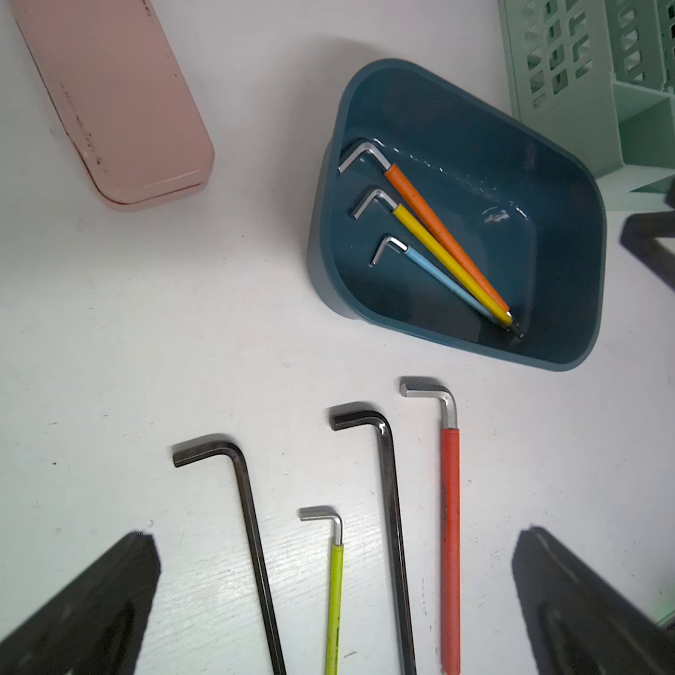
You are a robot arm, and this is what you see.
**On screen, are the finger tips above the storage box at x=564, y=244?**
no

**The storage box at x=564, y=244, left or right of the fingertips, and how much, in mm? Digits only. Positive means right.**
203

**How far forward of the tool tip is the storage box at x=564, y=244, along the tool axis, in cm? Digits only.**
27.4

